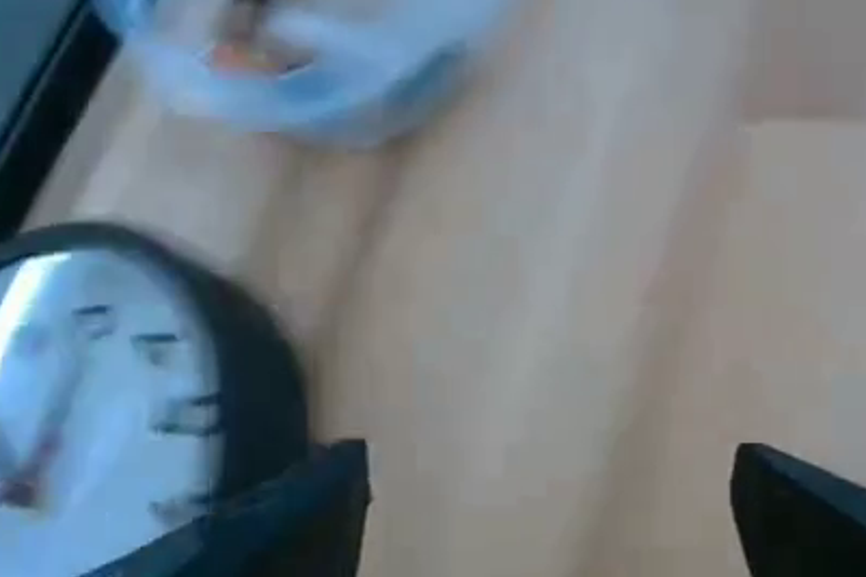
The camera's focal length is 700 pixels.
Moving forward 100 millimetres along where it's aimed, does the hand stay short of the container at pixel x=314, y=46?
Yes

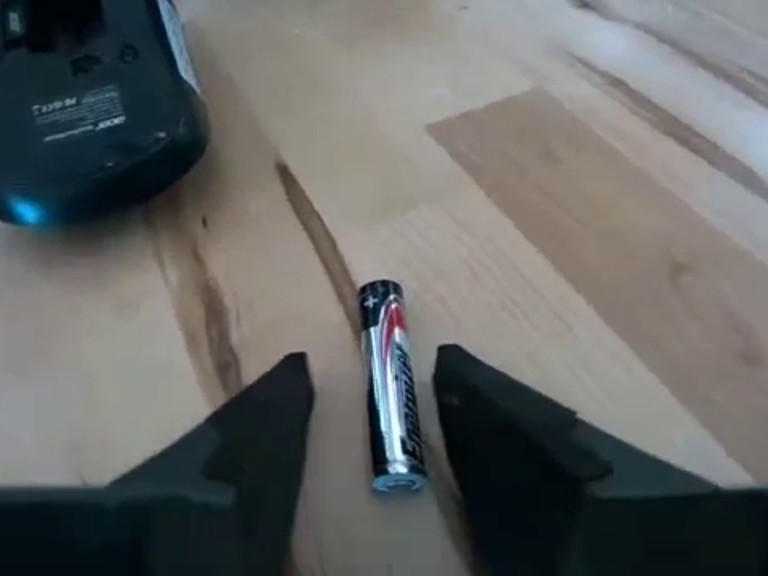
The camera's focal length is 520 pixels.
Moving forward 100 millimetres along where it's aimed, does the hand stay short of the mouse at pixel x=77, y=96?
No

